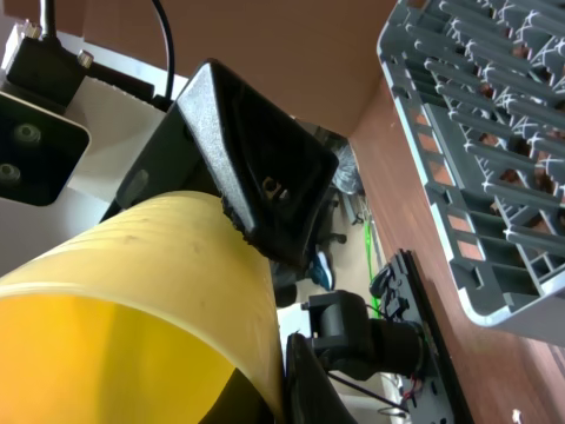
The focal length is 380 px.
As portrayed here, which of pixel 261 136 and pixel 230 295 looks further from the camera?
pixel 261 136

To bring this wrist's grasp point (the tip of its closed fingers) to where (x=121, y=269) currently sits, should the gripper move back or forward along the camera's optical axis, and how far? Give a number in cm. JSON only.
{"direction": "back", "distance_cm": 2.0}

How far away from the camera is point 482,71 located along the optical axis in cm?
47.7

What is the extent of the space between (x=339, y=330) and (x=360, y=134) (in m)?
0.510

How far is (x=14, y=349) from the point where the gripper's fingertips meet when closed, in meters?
0.067

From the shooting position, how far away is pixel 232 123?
4.89 inches

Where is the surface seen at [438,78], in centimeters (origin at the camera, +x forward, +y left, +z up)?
(52.6, -21.5, 18.4)

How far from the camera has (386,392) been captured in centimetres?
48.2

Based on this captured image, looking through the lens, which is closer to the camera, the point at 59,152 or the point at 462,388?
the point at 59,152

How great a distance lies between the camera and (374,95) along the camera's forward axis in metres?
0.789

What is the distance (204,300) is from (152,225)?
3.4cm

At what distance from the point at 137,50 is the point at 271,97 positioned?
10.56 inches

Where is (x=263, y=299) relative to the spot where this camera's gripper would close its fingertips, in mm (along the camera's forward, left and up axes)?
(4, 4, 12)

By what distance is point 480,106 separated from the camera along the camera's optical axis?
43.8cm

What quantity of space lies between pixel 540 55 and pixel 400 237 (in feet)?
0.983

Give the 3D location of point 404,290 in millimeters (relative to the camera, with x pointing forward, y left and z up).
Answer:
(524, -167, -107)

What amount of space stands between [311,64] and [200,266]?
720 millimetres

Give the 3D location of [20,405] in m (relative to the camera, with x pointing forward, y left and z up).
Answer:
(0.099, 0.069, -0.051)

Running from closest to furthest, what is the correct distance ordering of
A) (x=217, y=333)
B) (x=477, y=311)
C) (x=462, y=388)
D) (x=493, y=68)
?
(x=217, y=333), (x=477, y=311), (x=493, y=68), (x=462, y=388)

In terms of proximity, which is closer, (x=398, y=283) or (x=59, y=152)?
(x=59, y=152)

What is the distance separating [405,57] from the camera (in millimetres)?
545

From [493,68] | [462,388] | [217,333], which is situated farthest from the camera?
[462,388]

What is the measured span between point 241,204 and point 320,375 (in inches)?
1.91

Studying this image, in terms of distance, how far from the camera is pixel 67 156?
15.6 cm

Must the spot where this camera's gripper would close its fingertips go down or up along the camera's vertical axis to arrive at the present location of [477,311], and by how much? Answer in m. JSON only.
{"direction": "down", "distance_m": 0.044}

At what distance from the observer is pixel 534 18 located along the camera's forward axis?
31.8 cm

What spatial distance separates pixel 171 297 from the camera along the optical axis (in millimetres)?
72
